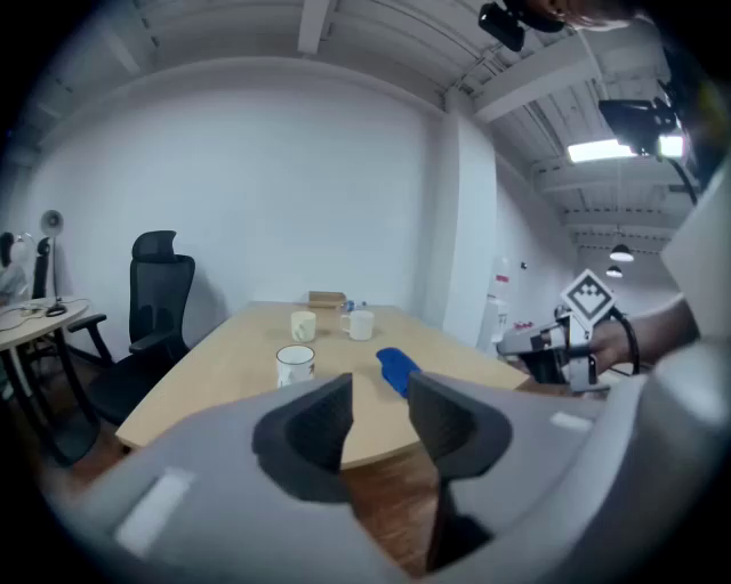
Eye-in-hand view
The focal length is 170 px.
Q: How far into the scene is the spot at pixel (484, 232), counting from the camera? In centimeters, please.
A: 121.6 cm
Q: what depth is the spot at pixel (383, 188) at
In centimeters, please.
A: 110.7 cm
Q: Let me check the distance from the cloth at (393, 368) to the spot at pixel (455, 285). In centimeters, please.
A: 98.8 cm
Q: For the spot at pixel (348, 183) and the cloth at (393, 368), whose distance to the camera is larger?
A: the spot at pixel (348, 183)
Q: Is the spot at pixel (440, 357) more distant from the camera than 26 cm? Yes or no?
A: yes
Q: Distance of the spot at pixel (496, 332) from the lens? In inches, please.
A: 58.1 in
